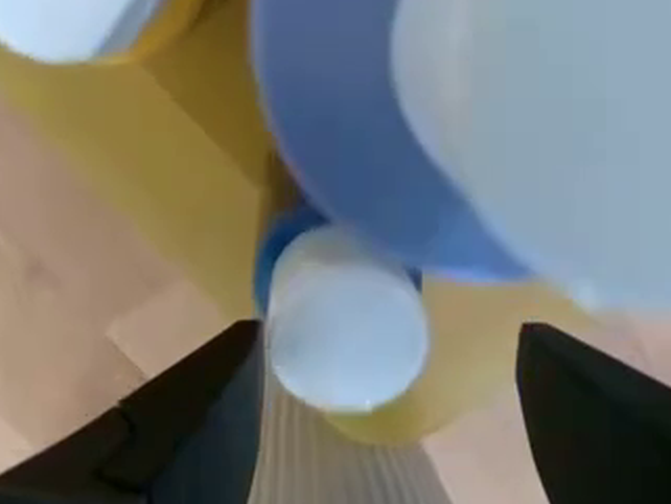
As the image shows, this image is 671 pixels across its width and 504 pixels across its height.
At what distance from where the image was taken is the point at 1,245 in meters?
0.20

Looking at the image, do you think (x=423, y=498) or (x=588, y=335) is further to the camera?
(x=588, y=335)

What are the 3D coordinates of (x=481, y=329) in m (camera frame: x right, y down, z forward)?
(0.033, 0.018, 0.156)

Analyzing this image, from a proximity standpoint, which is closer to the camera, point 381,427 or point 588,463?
point 588,463

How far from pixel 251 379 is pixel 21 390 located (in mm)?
163

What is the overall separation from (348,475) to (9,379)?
0.13m

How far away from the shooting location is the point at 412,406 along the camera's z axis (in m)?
0.16

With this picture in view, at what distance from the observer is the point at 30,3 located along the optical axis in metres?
0.09

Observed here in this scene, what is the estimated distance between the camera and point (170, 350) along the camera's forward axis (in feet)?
0.73

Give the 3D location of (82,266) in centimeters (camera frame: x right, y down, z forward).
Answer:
(-7.8, 0.4, 20.9)

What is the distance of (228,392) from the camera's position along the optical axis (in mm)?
80

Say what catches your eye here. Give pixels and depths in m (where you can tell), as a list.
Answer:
- tall purple bottle (360, 95)
- small white-capped bottle (343, 335): 0.112 m

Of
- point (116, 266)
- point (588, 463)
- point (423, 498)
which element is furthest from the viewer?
point (116, 266)

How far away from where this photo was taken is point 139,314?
217 millimetres

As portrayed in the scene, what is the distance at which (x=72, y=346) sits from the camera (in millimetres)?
219

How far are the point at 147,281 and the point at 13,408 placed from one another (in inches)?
2.59

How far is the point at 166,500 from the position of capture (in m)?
0.06

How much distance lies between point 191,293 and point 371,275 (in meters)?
0.12
